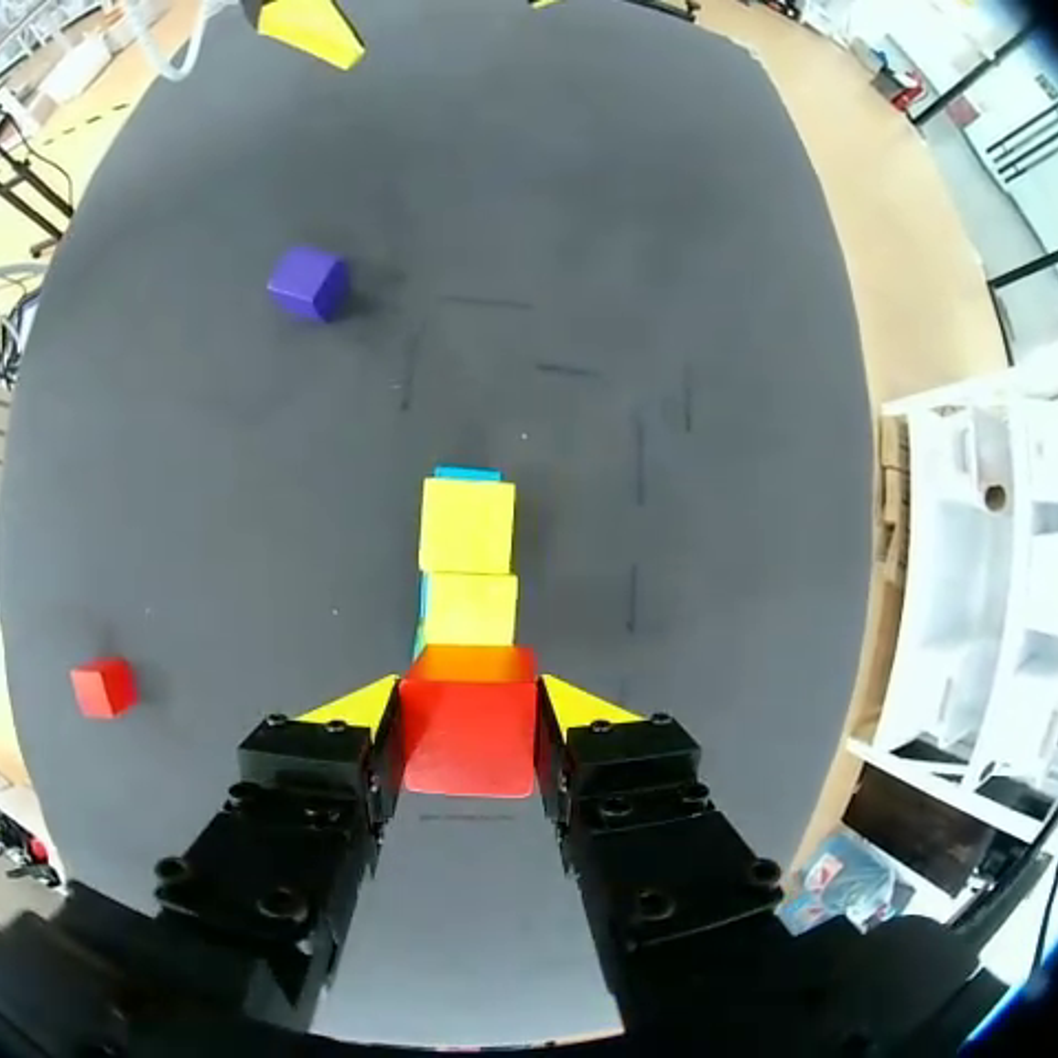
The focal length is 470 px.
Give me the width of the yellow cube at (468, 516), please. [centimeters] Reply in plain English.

The yellow cube at (468, 516) has a width of 3.0 cm.

